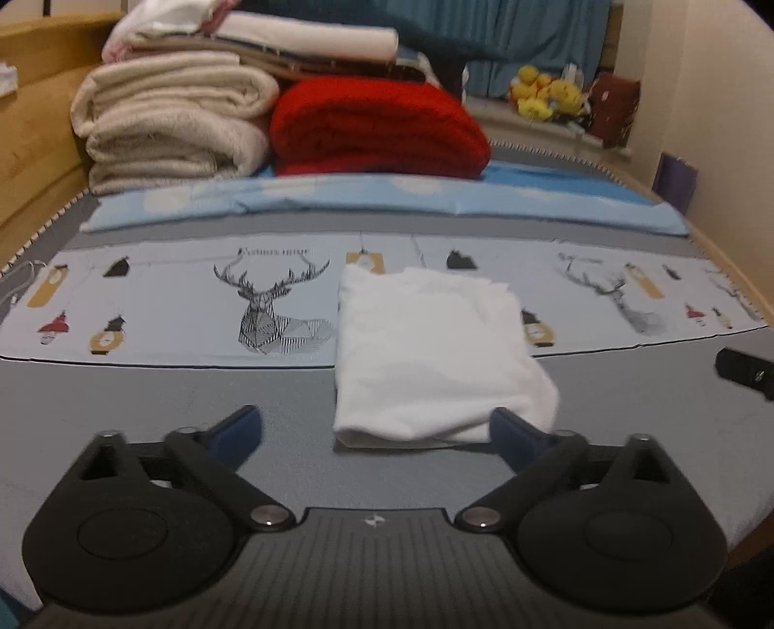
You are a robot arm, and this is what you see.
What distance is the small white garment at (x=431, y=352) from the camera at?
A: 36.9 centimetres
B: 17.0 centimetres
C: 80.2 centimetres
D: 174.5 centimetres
A
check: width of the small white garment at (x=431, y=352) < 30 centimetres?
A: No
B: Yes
B
